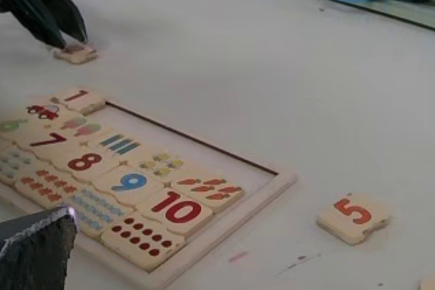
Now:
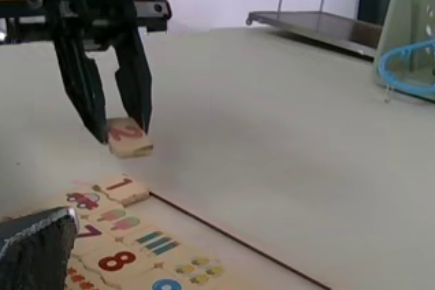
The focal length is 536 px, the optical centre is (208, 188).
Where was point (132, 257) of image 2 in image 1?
[98, 158]
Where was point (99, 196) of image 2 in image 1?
[58, 107]
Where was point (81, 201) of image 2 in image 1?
[41, 113]
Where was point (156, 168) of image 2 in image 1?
[106, 77]
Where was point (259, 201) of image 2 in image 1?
[209, 104]
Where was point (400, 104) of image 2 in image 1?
[334, 12]
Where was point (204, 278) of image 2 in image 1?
[166, 170]
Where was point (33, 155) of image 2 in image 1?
out of view
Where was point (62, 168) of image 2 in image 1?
[16, 84]
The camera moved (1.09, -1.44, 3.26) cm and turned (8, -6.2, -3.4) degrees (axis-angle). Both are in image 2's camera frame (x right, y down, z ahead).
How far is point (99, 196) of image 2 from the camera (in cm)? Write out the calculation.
In image 1: (58, 107)
Lens distortion: small
Without the rotation = (58, 107) rotated by (-8, 6.2, 3.4) degrees = (123, 177)
Disparity in x = 123 − 99 = 24 px
Pixels from centre = 123 − 208 = -85 px
Depth = (focal length × move right − pixels from centre × move ahead) ÷ disparity = (536 × 1.09 − (-85) × 3.26) ÷ 24 = (584.24 − (-277.1)) ÷ 24 = 861.34 ÷ 24 = 35.9 cm
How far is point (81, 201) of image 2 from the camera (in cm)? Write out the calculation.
In image 1: (41, 113)
Lens distortion: small
Without the rotation = (41, 113) rotated by (-8, 6.2, 3.4) degrees = (107, 182)
Disparity in x = 107 − 81 = 26 px
Pixels from centre = 107 − 208 = -101 px
Depth = (focal length × move right − pixels from centre × move ahead) ÷ disparity = (536 × 1.09 − (-101) × 3.26) ÷ 26 = (584.24 − (-329.26)) ÷ 26 = 913.5 ÷ 26 = 35.1 cm
